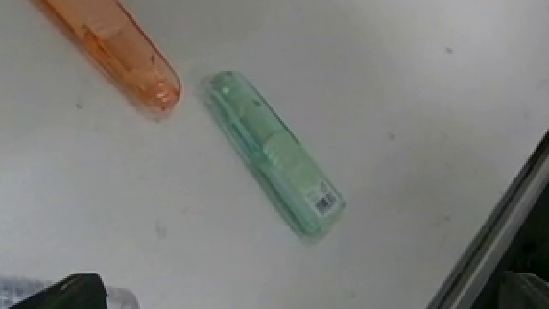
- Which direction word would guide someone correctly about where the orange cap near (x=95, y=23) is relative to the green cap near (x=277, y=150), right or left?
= left
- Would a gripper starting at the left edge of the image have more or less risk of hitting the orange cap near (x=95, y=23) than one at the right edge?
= more
